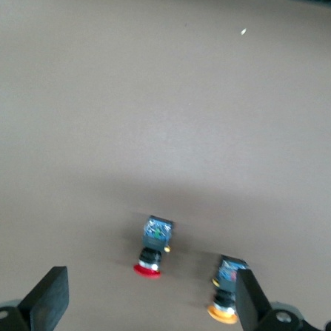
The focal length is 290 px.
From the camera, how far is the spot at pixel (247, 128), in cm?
39.8 centimeters
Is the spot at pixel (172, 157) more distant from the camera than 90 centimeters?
no
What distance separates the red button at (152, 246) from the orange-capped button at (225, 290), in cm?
11.5 centimeters
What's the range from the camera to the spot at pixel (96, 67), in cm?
41.4 centimeters
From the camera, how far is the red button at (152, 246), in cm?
38.0 centimeters
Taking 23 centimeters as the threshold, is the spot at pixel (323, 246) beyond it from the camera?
yes
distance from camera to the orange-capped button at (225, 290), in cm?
37.9 centimeters
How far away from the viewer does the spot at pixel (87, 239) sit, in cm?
41.8 centimeters
